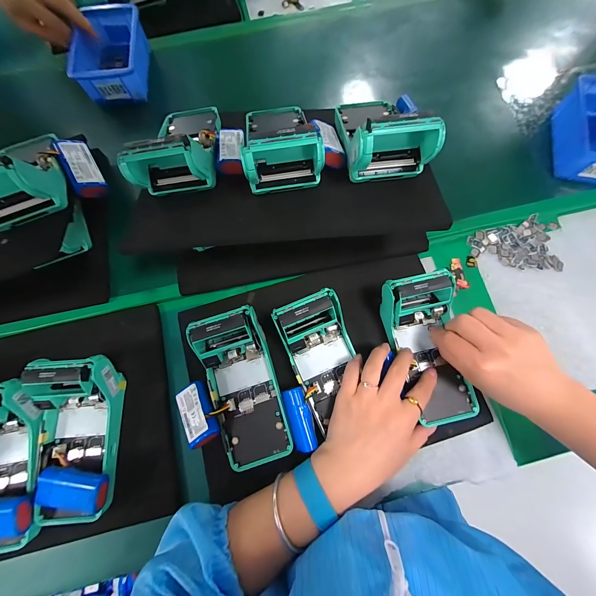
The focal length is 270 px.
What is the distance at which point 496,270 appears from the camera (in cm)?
37.8

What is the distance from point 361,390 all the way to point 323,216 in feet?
0.637

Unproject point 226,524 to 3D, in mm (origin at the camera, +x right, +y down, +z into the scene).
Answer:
(-67, 212, 249)

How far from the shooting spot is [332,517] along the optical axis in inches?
9.42

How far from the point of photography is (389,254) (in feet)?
1.135

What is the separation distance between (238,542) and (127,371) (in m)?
0.230

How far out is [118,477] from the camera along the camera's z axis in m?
0.312

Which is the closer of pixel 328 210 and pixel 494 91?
pixel 328 210

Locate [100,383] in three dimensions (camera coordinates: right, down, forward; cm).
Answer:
(-21.8, 9.5, 29.4)

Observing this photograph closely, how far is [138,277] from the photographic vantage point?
361mm

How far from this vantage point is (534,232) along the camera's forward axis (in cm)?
39.0

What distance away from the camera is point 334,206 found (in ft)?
0.977

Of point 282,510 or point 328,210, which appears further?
point 328,210

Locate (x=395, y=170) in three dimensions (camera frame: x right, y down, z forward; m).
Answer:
(0.104, -0.136, 0.283)

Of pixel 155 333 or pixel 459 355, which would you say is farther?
pixel 155 333

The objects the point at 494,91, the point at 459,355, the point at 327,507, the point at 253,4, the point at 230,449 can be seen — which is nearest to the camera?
the point at 327,507

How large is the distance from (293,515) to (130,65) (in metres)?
0.622

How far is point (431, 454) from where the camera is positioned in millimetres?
317

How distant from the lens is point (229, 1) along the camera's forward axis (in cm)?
51.3

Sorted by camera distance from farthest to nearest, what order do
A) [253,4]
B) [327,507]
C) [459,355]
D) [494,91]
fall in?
[253,4]
[494,91]
[459,355]
[327,507]

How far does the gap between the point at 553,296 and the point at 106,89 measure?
28.86 inches

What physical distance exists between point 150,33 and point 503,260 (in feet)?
2.336

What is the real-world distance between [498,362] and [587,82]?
0.466 metres
